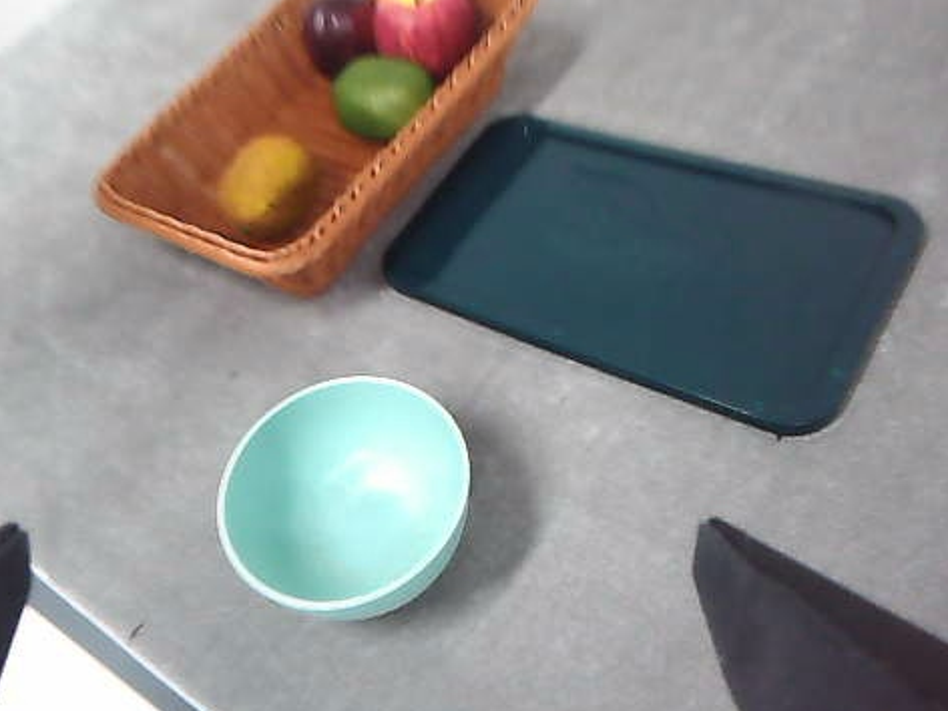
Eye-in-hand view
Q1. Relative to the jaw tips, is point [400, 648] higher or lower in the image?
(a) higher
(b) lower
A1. b

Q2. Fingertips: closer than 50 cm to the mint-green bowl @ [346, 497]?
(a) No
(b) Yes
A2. b

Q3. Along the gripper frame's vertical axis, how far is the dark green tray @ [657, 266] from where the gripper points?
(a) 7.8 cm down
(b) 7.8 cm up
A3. a

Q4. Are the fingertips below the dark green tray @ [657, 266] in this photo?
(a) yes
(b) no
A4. a

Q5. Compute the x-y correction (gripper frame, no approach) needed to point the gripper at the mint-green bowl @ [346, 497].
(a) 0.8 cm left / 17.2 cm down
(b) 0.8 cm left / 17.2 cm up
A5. a

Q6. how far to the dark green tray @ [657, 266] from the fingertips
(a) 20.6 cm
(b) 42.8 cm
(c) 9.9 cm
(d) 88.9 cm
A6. b

